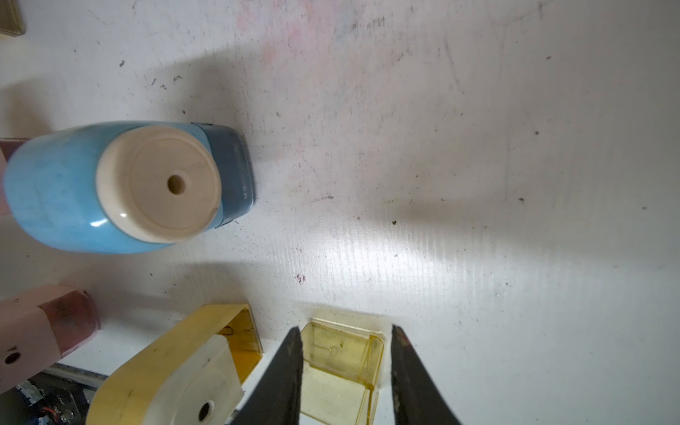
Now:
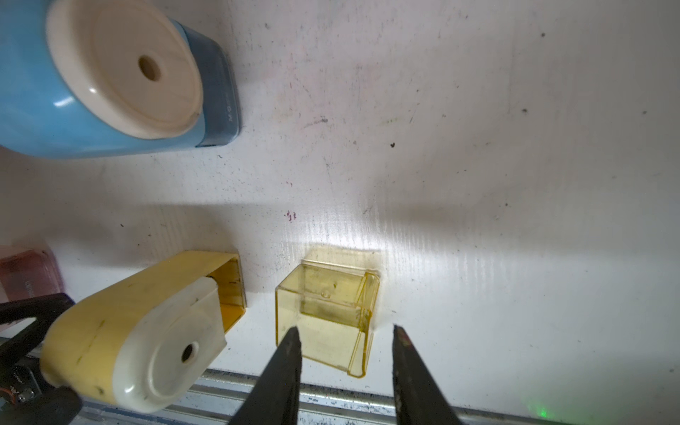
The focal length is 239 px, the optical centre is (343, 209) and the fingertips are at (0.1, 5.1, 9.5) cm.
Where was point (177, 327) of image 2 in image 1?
[192, 389]
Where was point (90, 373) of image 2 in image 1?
out of view
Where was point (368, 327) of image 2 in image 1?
[374, 385]
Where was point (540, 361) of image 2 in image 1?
out of view
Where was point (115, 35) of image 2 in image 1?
[149, 169]
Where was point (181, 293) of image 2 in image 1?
[194, 356]
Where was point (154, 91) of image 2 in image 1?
[179, 203]
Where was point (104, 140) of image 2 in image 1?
[133, 249]
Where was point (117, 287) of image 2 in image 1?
[143, 353]
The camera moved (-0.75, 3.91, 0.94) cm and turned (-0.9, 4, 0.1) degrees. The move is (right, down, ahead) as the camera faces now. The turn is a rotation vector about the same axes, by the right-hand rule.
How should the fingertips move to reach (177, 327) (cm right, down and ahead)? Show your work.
Same point in image 1: (192, 389)
Lens distortion: small
With the camera's turn undone = (192, 389) rotated by (0.9, -4, -0.1) degrees = (170, 392)
Shift in y = 392 − 327 = 65 px
Pixels from centre = 392 − 209 = 183 px
Depth = (focal length × move down − pixels from centre × move ahead) / shift = (239 × 3.91 − 183 × 0.94) / 65 = (934.49 − 172.02) / 65 = 762.47 / 65 = 11.7 cm
Right of the camera ≈ -8.1 cm
Down from the camera ≈ 5.4 cm
From the fingertips = (right, down, depth) − fingertips = (-8.1, 5.4, 11.7) − (0.1, 5.1, 9.5) = (-8.2, 0.3, 2.2) cm
Between the fingers? no
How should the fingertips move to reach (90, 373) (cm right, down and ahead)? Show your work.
Same point in image 1: out of view, so can't triangulate
Depth by eye ≈ 10.3 cm
Right of the camera ≈ -11.0 cm
Down from the camera ≈ 6.6 cm
From the fingertips = (right, down, depth) − fingertips = (-11.0, 6.6, 10.3) − (0.1, 5.1, 9.5) = (-11.1, 1.5, 0.8) cm
Between the fingers? no
